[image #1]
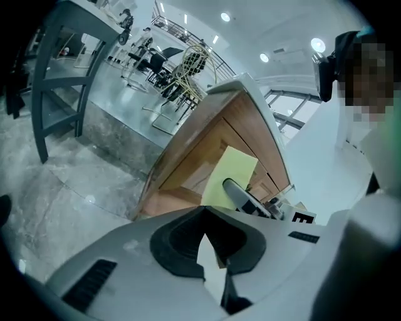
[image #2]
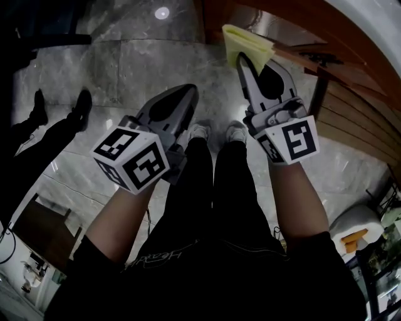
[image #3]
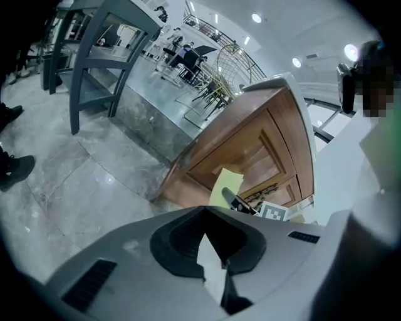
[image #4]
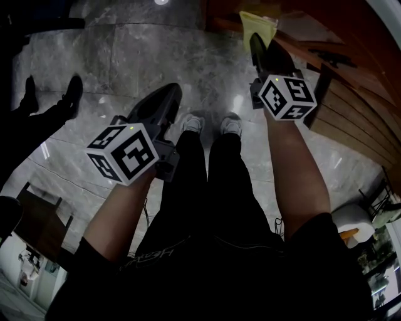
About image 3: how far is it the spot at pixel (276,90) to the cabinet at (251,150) approximately 6.4 inches
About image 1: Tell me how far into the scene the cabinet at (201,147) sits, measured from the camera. approximately 8.6 inches
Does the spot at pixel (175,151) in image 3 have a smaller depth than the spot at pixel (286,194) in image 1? yes
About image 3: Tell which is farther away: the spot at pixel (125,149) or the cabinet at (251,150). the spot at pixel (125,149)
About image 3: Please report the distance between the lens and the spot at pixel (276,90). approximately 6.0 inches
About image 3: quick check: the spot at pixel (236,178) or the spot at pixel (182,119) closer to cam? the spot at pixel (236,178)
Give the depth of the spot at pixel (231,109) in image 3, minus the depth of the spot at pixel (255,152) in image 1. 4.4 inches
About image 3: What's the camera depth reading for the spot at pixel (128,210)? approximately 15.3 inches
